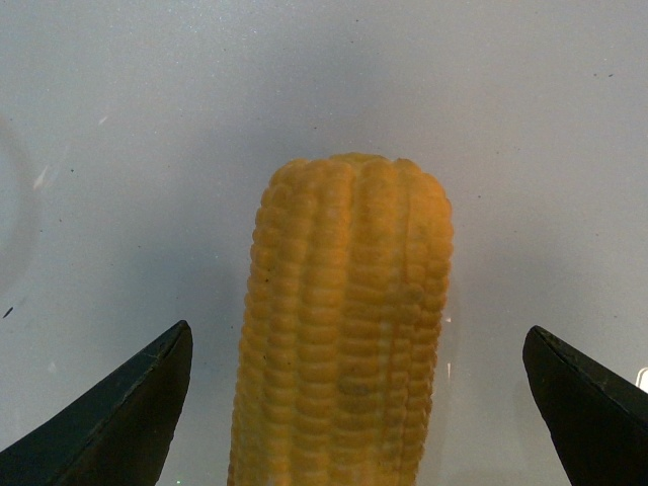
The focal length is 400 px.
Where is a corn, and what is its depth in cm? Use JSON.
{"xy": [345, 299], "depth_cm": 8.5}
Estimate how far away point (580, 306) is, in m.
0.133
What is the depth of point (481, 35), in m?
0.135
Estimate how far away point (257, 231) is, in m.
0.098
